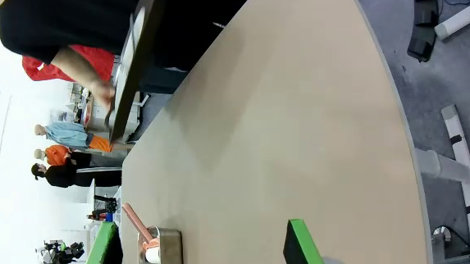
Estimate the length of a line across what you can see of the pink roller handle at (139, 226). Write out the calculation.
Actual size ≈ 10.9 cm
Endpoints: (123, 203), (150, 240)
Size in pixels = sqrt((150 - 123)^2 + (240 - 203)^2) = 46 px
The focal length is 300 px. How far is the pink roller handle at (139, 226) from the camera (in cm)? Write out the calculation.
Distance = focal length * actual size / size in pixels = 300 * 10.9 / 46 = 71.1 cm
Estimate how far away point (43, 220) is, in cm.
393.5
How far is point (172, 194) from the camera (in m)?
0.706
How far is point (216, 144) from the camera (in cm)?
54.2
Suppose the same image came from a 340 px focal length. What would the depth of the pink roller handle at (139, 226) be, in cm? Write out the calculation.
Distance = focal length * actual size / size in pixels = 340 * 10.9 / 46 = 80.6 cm
